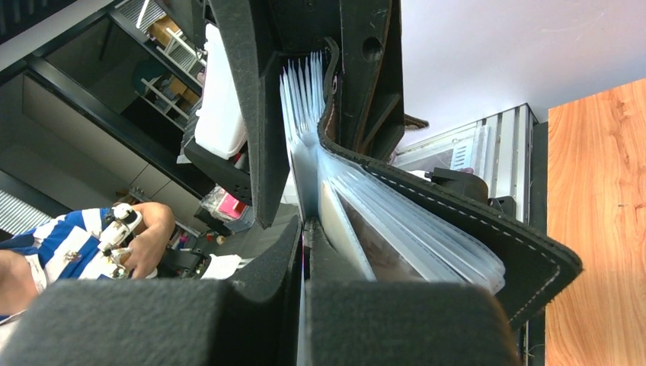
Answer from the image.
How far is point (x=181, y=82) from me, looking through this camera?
roughly 4268 mm

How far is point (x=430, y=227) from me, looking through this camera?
roughly 89 mm

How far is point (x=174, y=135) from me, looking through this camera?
roughly 4344 mm

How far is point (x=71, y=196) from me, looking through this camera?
roughly 3761 mm

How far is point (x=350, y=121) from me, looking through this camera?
roughly 143 mm

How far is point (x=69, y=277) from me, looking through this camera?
roughly 876 mm

